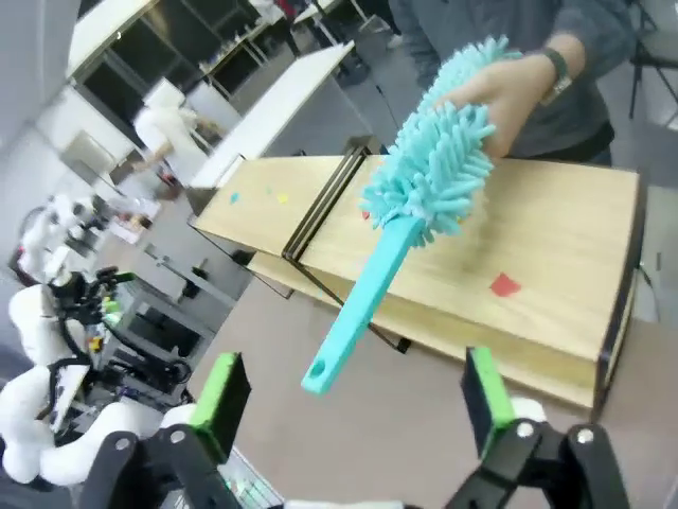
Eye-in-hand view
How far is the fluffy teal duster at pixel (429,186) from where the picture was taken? about 0.28 m
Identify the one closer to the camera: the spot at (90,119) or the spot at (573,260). the spot at (573,260)
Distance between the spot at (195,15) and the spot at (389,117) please about 3.69 m
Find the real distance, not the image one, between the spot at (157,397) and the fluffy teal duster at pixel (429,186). about 2.52 m
